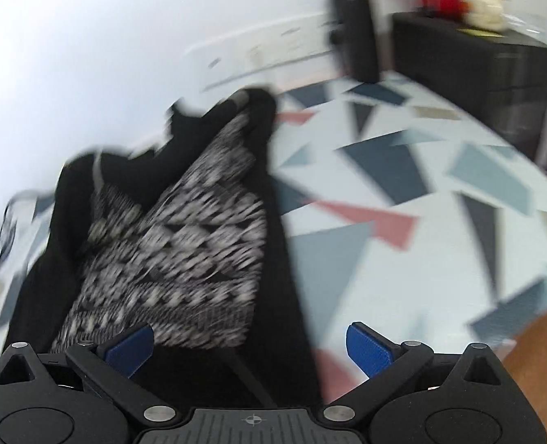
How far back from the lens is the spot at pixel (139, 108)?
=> The depth is 57.6 centimeters.
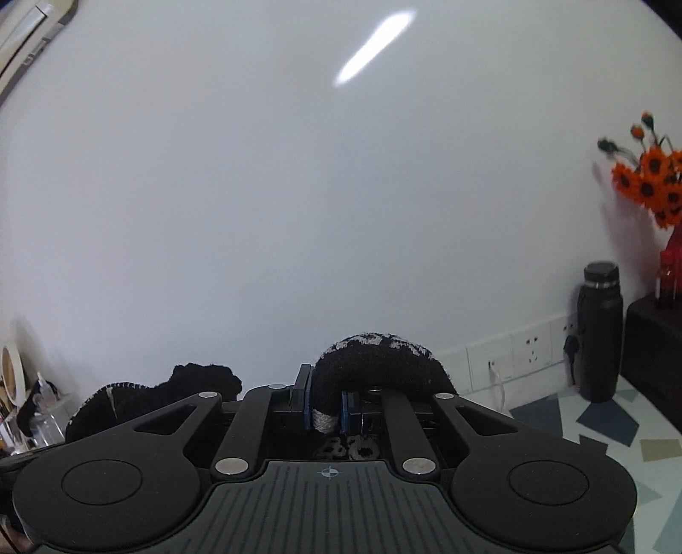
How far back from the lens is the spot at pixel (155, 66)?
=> The depth is 47.6 centimeters.
